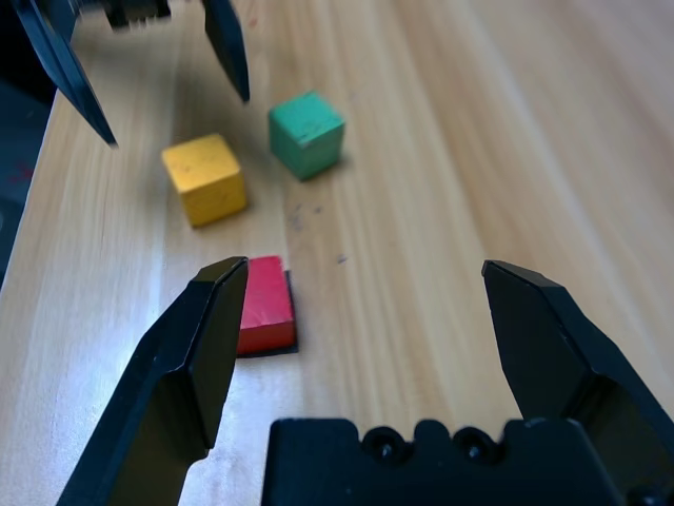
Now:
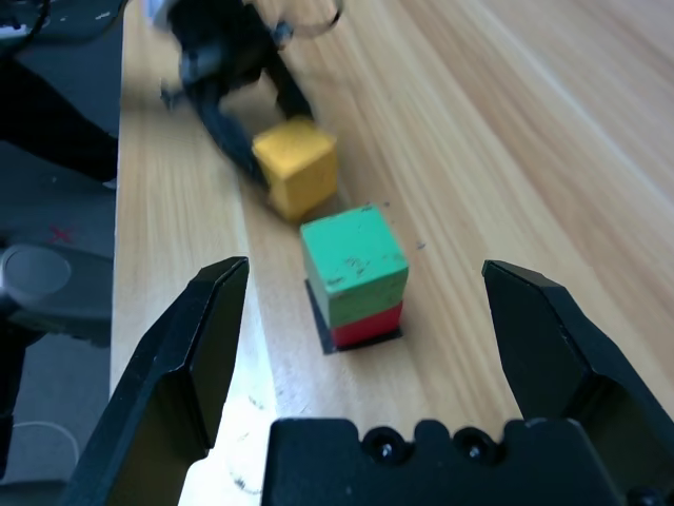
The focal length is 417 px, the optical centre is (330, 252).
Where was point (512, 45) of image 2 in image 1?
[487, 63]
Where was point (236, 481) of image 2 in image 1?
hidden
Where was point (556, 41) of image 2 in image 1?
[531, 67]
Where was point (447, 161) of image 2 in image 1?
[390, 175]
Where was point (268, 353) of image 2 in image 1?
hidden
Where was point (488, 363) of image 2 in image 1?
[378, 389]
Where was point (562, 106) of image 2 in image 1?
[520, 136]
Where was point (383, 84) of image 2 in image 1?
[347, 83]
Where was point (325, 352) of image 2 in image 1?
hidden
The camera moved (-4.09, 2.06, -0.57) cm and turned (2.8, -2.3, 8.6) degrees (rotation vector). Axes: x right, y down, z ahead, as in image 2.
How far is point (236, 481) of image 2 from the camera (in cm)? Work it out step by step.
Match in image 1: hidden, so can't triangulate
Depth ≈ 20.9 cm
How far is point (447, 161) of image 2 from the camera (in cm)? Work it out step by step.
Match in image 1: (390, 175)
Lens distortion: small
Corrected for the turn = (390, 175) rotated by (-2.8, 2.3, -8.6) degrees = (396, 186)
Parallax in x = 396 − 447 = -51 px
Pixels from centre = 396 − 330 = 66 px
Depth = (focal length × move right − pixels from centre × move ahead) / parallax = (417 × (-4.09) − 66 × (-0.57)) / (-51) = (-1705.53 − (-37.62)) / (-51) = -1667.91 / (-51) = 32.7 cm
